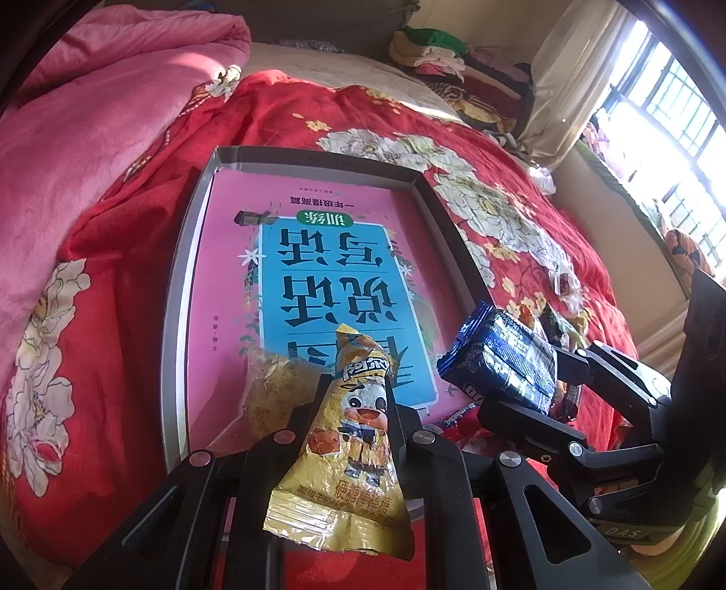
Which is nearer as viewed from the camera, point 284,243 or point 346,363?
point 346,363

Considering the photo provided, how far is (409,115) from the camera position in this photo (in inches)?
19.24

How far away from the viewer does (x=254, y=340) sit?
0.164m

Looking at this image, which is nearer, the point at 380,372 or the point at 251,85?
the point at 380,372

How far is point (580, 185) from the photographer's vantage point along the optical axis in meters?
1.193

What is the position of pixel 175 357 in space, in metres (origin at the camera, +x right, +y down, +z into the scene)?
(-0.099, 0.025, 0.128)

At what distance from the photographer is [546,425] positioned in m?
0.089

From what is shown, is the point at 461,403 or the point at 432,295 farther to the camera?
the point at 432,295

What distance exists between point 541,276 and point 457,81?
1.579 metres

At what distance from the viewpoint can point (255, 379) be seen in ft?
0.419

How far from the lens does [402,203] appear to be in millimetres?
284

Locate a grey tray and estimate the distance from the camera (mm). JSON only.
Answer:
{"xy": [182, 291], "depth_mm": 149}

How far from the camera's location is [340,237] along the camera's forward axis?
0.231m

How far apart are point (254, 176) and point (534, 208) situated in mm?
490

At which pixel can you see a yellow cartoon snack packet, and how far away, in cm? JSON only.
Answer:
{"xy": [352, 449], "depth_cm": 6.9}

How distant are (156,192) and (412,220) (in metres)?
0.243

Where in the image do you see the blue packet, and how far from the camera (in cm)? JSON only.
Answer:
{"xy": [504, 359], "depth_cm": 11.1}

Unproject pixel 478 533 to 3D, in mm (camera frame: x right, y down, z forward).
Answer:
(26, 48, 42)

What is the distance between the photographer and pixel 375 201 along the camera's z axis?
0.271 meters

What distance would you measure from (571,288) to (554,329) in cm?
11.2
